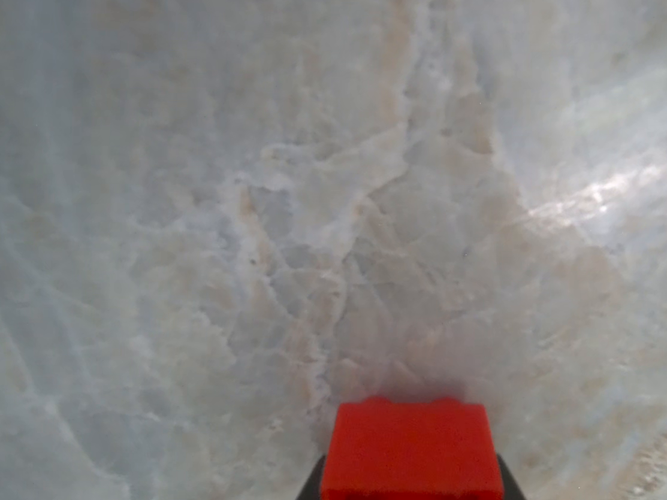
Say the depth of the spot at pixel <570, 40>. Reply in plain English. Answer: It's about 5.9 centimeters away.
Report the depth value at the spot at pixel <316, 41>. Reply in plain English. Answer: Around 6.8 centimeters.
Work out how far the spot at pixel <316, 41> is from the spot at pixel <338, 56>. Reply in plain English. Answer: ~0.4 centimeters
Which of these is closer to the viewer: the spot at pixel <65, 389> or the spot at pixel <576, 210>? Reply in plain English. Answer: Pretty sure it's the spot at pixel <576, 210>.
